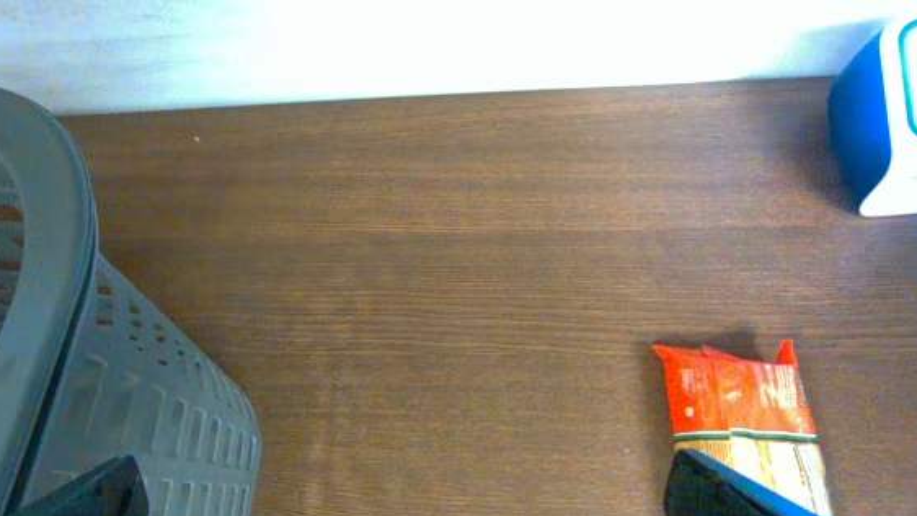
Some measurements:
Seen from the wrist camera, the grey perforated basket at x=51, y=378 is offset from the fingertips by 9.6 centimetres to the left.
The approach depth from the fingertips to the grey perforated basket is about 4.6 centimetres.
